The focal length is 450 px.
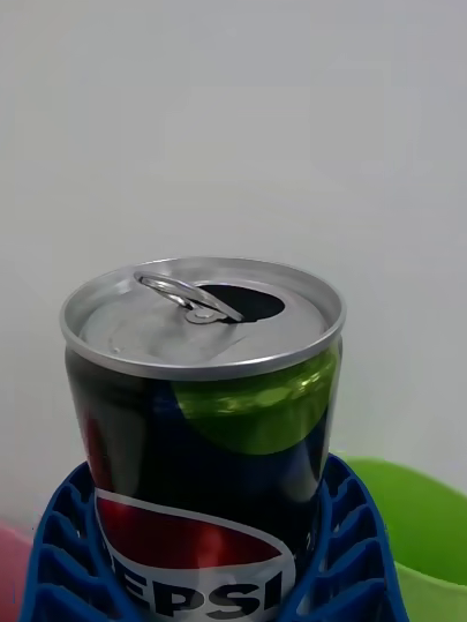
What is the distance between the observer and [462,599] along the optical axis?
306 millimetres

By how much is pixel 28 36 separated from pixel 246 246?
0.588ft

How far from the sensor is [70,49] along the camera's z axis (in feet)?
0.817

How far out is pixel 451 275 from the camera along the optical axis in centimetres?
44.5

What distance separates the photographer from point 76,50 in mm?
250

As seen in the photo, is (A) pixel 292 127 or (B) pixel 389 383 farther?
(B) pixel 389 383

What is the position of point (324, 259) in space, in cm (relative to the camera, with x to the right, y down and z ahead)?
(7.2, -4.1, 36.2)

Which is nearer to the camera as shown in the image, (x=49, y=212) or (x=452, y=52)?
(x=49, y=212)

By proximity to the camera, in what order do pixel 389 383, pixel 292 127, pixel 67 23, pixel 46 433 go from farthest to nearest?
pixel 389 383
pixel 292 127
pixel 46 433
pixel 67 23

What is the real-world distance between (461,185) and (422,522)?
32.0cm

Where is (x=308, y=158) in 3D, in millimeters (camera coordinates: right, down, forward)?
(55, -112, 336)

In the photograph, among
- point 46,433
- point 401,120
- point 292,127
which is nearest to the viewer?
point 46,433

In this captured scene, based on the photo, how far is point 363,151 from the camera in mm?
359

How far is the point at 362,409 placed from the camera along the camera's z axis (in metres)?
0.434

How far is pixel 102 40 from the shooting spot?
0.842ft

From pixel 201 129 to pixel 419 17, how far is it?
213mm

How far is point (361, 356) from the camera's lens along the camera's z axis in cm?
41.4

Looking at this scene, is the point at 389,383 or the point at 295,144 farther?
the point at 389,383

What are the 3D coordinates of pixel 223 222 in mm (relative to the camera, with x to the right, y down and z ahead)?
(-7, -61, 311)

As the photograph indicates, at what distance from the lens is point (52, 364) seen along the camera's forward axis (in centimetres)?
27.3

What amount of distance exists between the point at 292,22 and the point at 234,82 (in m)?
0.064

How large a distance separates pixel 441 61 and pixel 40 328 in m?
0.376

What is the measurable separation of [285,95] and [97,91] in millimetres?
132
